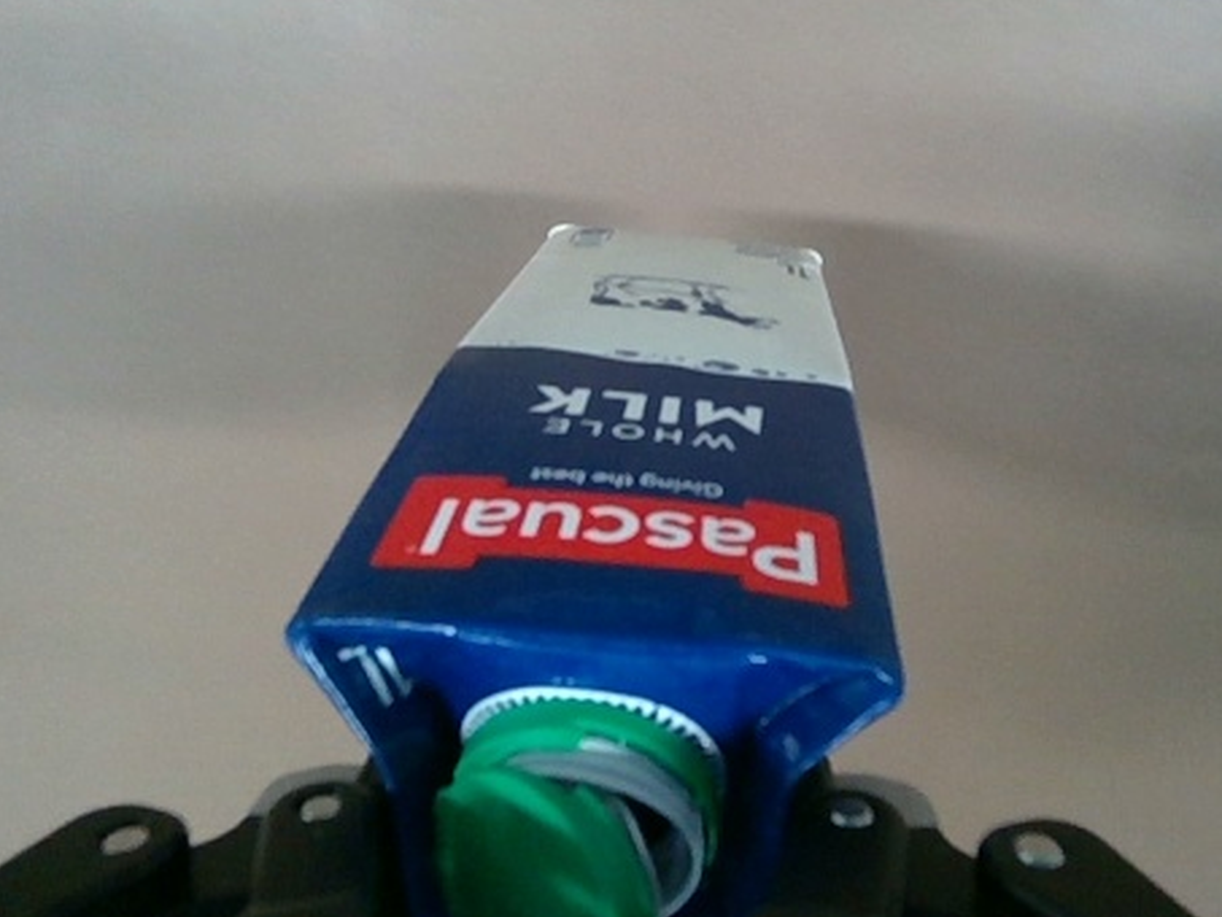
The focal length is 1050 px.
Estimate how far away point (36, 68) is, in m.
0.415
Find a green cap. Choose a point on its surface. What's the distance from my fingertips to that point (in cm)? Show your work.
Where the fingertips would meet: pixel (611, 760), depth ≈ 16.4 cm
Green cap: pixel (557, 885), depth ≈ 11.3 cm
Ahead = object depth − fingertip depth = 11.3 − 16.4 = -5.1 cm
Right of the fingertips ≈ -0.3 cm
Down from the fingertips ≈ -0.6 cm
Straight-line distance = √(ahead² + right² + down²) = √((-5.1)² + (-0.3)² + (-0.6)²) = 5.1 cm
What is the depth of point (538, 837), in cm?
11.3
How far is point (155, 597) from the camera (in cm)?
48.9
